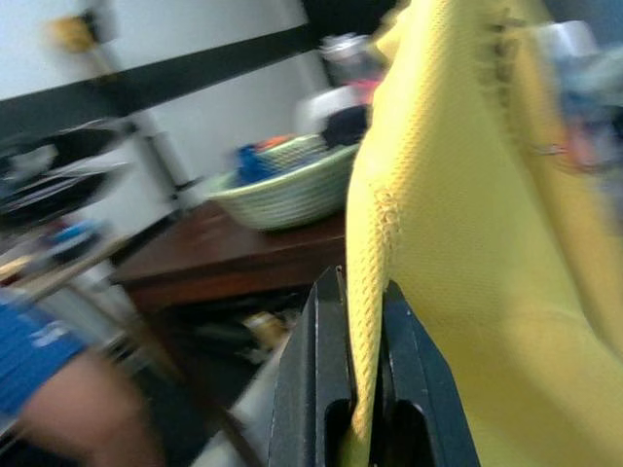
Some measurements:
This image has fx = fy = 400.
(1) How far is the spot at pixel column 310, row 386 from me, looking through this camera, in cm? Tell me briefly.
Solution: Somewhere near 6.6 centimetres.
(2) How far is the spot at pixel column 329, row 318 from me, looking through this camera, in cm? Tell me briefly.
Solution: Somewhere near 7.7 centimetres.
(3) How far is the spot at pixel column 30, row 316 from me, looking through this camera, in cm? Tell me briefly.
Solution: Somewhere near 65.7 centimetres.
(4) How far is the spot at pixel column 277, row 413 from me, looking through this camera, in cm? Tell me briefly.
Solution: Somewhere near 6.5 centimetres.
(5) How far is the spot at pixel column 416, row 374 from me, looking through this camera, in cm? Tell me briefly.
Solution: Somewhere near 6.9 centimetres.
(6) How far is the spot at pixel column 405, row 183 from me, looking through this camera, in cm? Tell me briefly.
Solution: Somewhere near 8.2 centimetres.
(7) Would you say the spot at pixel column 399, row 225 lies more than 18 centimetres from where the camera is? True or false?
Solution: false
(8) Quick check: how far is the spot at pixel column 30, row 316 from the spot at pixel column 310, row 386, in cm? Tell me briefly.
Solution: I'd say 77.2 centimetres.
